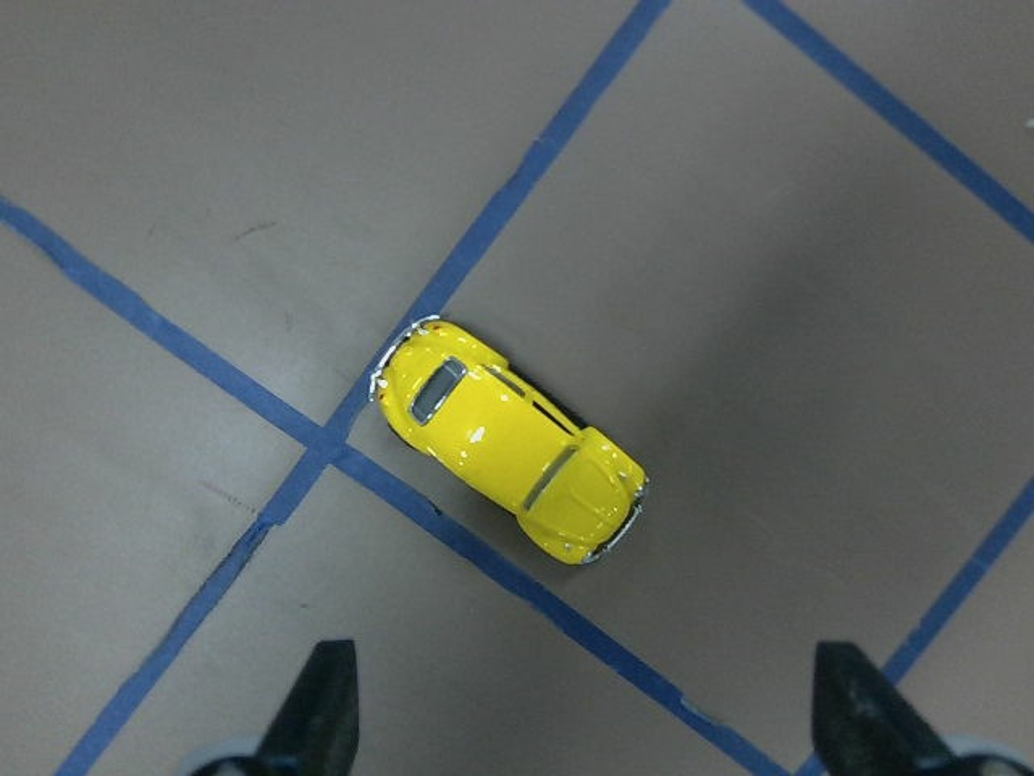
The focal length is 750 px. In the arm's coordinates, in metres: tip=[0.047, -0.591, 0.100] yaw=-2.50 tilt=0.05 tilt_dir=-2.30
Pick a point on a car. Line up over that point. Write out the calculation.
Car: pixel (516, 459)
Spot straight below the gripper: (548, 535)
Error right in the picture ≈ -0.010 m
Error up in the picture ≈ 0.026 m
Picture right, in the arm's axes = (cos(yaw), sin(yaw)) = (cos(-2.50), sin(-2.50)) = (-0.801, -0.598)
Picture up, in the arm's axes = (-sin(yaw), cos(yaw)) = (0.598, -0.801)
Move = error right × picture right + error up × picture up = -0.010 × (-0.801, -0.598) + 0.026 × (0.598, -0.801) = (0.024, -0.015) m
Goal = tip + move = (0.047, -0.591) + (0.024, -0.015) = (0.071, -0.606) m
Distance to move = √(0.024² + (-0.015)²) = 0.028 m
Lined up before moving (within 0.02 m)? 0.028 ≥ 0.02, so no
